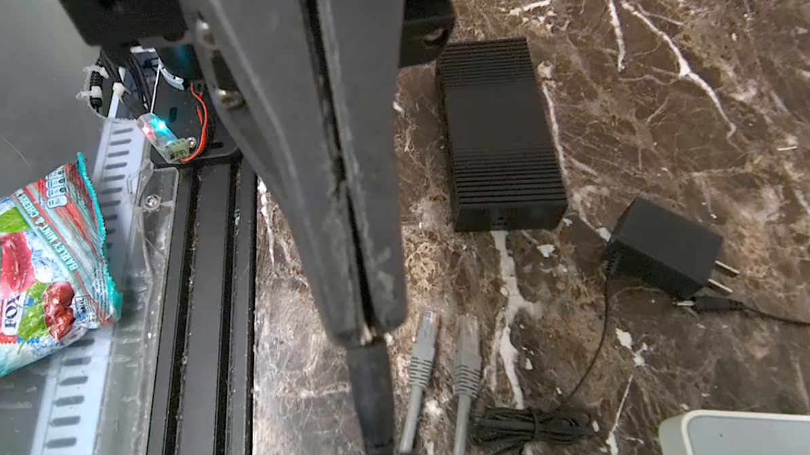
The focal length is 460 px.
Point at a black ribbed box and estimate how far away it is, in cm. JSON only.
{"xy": [497, 133], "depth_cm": 30.9}
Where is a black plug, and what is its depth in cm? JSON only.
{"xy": [367, 395], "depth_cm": 8.7}
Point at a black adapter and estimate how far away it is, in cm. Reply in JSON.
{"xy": [666, 253], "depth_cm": 25.8}
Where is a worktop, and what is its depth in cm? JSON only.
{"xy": [744, 26], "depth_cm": 36.6}
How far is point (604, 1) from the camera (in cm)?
39.3
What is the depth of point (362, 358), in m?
0.08
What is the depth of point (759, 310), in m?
0.26
